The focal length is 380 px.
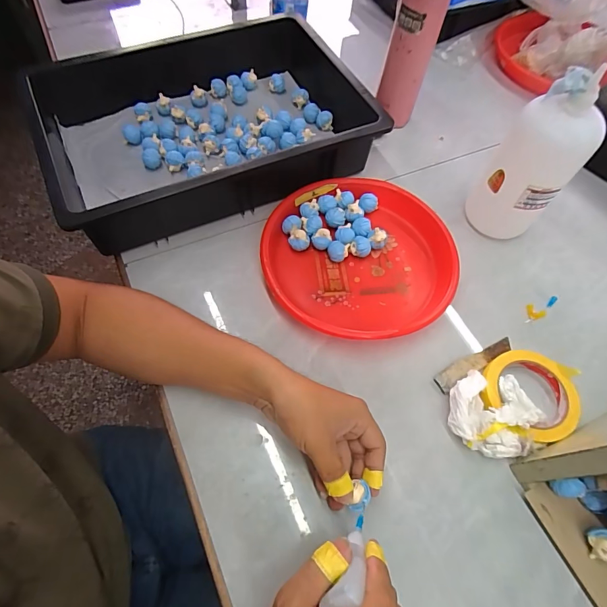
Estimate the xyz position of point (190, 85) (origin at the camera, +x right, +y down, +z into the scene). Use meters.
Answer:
(-0.186, -0.354, 0.635)

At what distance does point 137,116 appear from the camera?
0.615 m

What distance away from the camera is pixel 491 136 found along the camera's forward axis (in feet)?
2.156

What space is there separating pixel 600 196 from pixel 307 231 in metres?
0.485

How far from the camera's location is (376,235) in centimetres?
52.5

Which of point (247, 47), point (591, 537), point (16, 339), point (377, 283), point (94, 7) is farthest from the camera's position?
point (94, 7)

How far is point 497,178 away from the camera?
0.505m

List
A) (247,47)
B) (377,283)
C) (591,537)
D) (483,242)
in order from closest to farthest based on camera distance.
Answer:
(591,537), (377,283), (483,242), (247,47)

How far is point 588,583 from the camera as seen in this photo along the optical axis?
36.0 cm

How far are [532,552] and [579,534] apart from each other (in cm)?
4.9

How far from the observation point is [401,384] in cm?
45.6

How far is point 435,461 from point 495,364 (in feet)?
0.461

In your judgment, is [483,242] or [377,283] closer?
[377,283]

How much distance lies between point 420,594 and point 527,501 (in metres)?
0.146

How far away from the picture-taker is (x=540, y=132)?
45.8cm

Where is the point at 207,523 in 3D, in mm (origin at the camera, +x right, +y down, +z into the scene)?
(-96, 219, 367)

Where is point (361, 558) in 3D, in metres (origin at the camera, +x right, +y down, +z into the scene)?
(0.044, 0.196, 0.286)

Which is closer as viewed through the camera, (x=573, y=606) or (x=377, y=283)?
(x=573, y=606)

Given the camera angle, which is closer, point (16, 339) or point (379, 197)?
point (16, 339)

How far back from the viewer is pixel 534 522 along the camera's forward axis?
15.27 inches

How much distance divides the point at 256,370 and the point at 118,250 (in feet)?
0.938

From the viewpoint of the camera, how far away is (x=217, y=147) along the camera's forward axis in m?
0.595

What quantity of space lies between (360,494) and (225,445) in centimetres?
14.8
